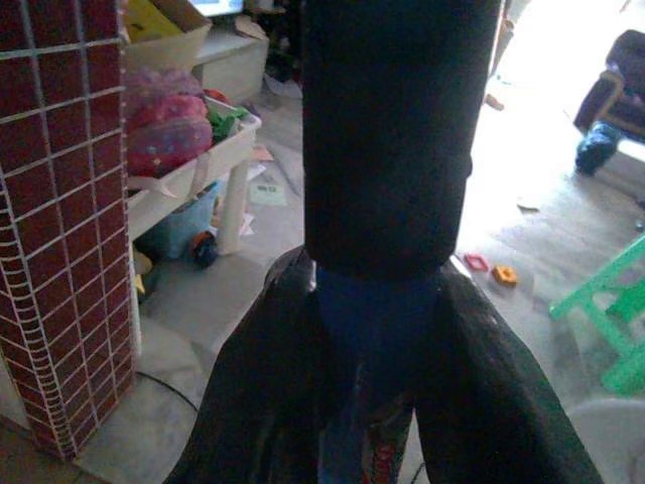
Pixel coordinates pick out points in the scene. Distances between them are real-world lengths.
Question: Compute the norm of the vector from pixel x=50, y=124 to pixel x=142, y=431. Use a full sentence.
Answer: The distance from pixel x=50, y=124 to pixel x=142, y=431 is 0.62 m.

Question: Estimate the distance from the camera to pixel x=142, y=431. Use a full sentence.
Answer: The depth of pixel x=142, y=431 is 0.76 m.

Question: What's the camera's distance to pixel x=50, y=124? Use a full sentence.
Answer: Along the camera's viewing axis, pixel x=50, y=124 is 0.37 m out.

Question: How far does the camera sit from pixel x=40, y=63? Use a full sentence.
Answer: The depth of pixel x=40, y=63 is 0.34 m.

